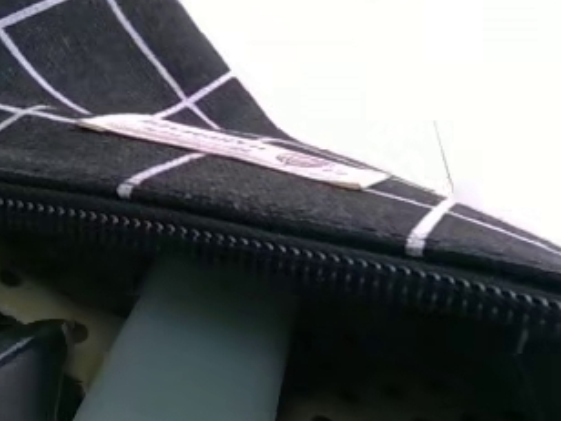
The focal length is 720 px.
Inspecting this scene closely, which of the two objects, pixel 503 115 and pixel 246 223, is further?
pixel 503 115

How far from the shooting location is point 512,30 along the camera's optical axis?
0.900ft

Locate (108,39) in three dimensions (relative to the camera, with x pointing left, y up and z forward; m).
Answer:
(0.042, 0.041, 0.175)

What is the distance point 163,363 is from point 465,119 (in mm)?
174

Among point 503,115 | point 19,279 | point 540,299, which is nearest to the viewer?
point 540,299

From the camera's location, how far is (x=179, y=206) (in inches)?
3.36

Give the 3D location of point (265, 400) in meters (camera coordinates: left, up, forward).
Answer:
(0.002, -0.024, 0.088)

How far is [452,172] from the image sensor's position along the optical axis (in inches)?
8.71

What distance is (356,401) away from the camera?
0.107 m

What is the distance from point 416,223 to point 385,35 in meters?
0.158

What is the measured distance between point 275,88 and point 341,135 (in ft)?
0.074

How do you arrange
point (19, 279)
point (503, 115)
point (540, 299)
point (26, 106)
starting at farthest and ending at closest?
point (503, 115)
point (26, 106)
point (19, 279)
point (540, 299)

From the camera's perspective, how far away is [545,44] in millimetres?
284

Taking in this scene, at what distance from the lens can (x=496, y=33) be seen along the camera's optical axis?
267 millimetres

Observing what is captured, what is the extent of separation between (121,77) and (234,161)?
0.243 feet

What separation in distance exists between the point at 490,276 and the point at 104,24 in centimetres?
13.2

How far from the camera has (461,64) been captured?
24.7 centimetres

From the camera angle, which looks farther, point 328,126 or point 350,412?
point 328,126

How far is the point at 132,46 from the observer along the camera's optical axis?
0.179 meters

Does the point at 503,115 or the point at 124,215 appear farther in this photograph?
the point at 503,115

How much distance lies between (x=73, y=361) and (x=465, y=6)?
0.213 meters

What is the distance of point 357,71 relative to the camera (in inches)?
8.58

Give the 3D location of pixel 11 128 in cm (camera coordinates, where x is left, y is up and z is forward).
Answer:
(5.0, 1.5, 13.2)
